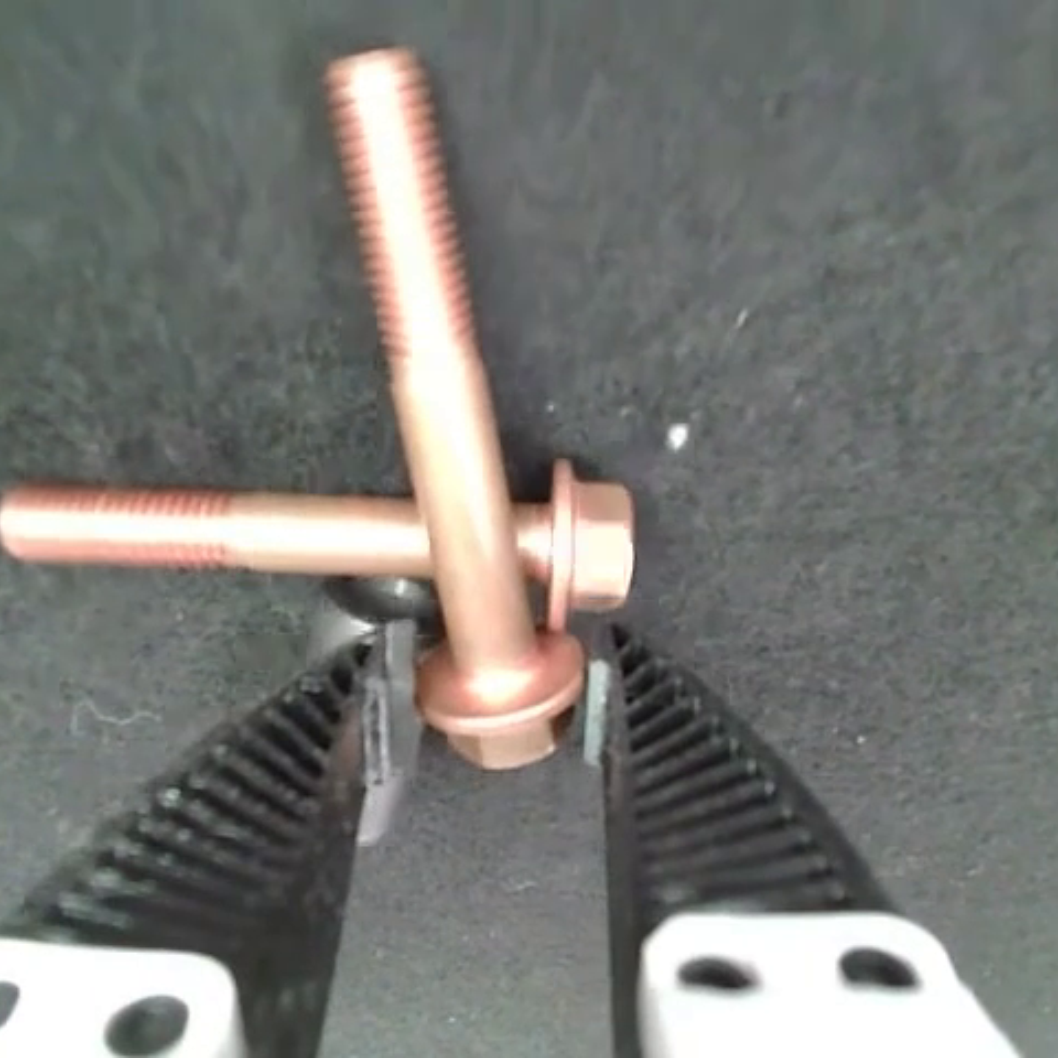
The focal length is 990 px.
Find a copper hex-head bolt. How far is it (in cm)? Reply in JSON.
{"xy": [497, 688], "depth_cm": 11.9}
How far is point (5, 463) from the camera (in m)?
0.13
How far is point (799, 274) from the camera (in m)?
0.12
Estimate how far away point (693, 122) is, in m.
0.11
